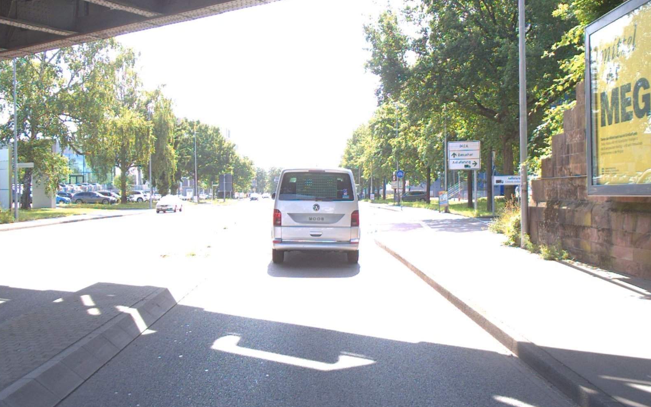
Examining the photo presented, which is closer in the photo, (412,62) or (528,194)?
(528,194)

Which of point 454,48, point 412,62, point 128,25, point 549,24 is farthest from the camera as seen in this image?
point 412,62

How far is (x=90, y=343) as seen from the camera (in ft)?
19.6

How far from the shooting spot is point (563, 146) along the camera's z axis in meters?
13.3

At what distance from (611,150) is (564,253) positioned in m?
3.09

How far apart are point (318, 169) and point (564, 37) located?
5.23 metres

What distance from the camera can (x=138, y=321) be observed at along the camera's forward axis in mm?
7312

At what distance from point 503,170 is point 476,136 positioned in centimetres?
496

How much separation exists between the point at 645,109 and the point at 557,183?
4.16 meters

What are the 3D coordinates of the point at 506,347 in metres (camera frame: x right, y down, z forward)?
(1.80, 1.36, 6.58)

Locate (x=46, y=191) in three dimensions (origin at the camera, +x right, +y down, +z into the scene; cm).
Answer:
(-2283, -99, 5418)

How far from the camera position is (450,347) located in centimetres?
665

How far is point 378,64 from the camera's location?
34.1 m

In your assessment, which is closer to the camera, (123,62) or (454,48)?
(454,48)

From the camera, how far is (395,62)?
129 feet

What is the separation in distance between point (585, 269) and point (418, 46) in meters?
24.9

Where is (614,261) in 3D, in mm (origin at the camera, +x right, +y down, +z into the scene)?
(4808, 917, 10971)

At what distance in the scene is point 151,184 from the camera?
78.2 meters

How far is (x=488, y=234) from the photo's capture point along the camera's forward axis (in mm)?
20732

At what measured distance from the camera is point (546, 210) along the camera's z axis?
46.3ft

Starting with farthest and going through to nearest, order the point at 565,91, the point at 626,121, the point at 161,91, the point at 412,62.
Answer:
the point at 161,91, the point at 412,62, the point at 565,91, the point at 626,121

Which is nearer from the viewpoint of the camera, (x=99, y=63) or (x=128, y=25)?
(x=128, y=25)

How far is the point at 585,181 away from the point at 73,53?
12.9 metres
